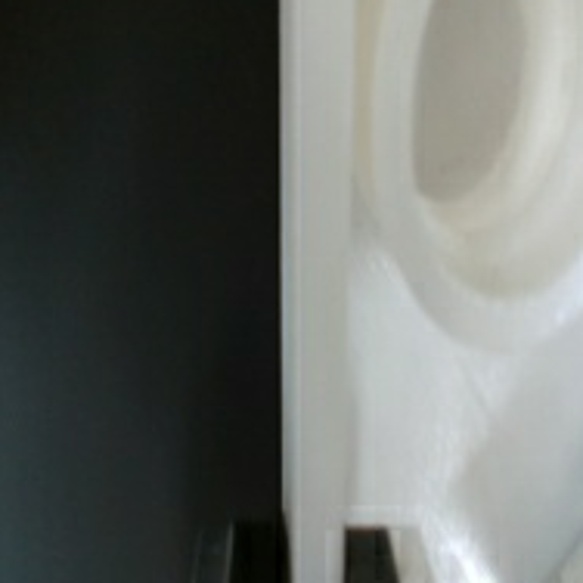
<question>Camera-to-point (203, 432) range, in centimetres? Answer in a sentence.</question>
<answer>It's 9.7 centimeters away.</answer>
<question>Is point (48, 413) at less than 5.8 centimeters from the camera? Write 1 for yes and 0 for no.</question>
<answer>0</answer>
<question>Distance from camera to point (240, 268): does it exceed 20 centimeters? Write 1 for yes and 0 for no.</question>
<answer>0</answer>
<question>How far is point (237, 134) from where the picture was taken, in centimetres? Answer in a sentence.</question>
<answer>I'd estimate 8.8 centimeters.</answer>
